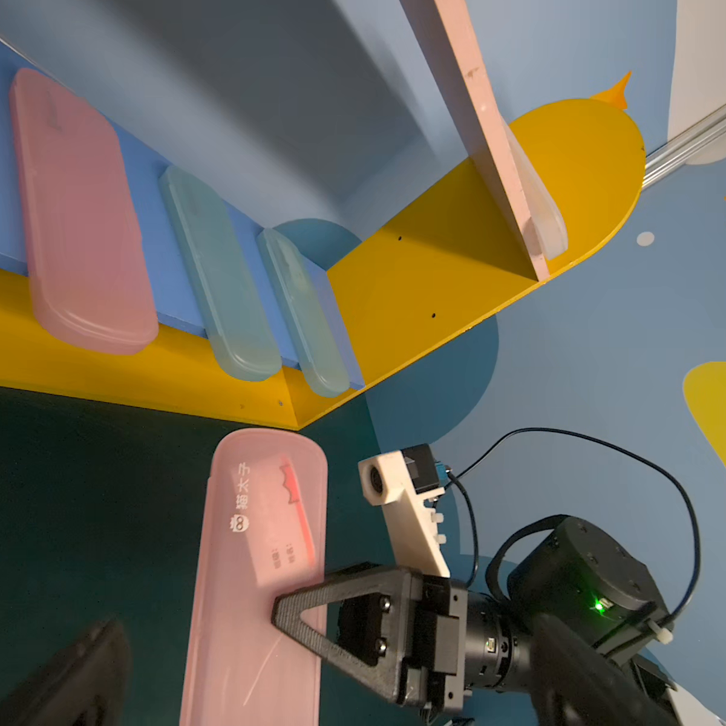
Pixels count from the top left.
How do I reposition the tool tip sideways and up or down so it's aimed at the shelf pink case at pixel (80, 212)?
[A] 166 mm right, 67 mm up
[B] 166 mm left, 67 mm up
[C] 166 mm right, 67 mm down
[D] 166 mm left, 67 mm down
[B] 166 mm left, 67 mm up

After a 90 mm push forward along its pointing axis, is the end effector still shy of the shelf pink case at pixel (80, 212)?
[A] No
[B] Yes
[B] Yes

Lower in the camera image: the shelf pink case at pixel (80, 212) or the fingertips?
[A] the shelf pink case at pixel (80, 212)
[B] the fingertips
[B] the fingertips

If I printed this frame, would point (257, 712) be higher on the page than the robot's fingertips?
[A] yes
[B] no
[B] no

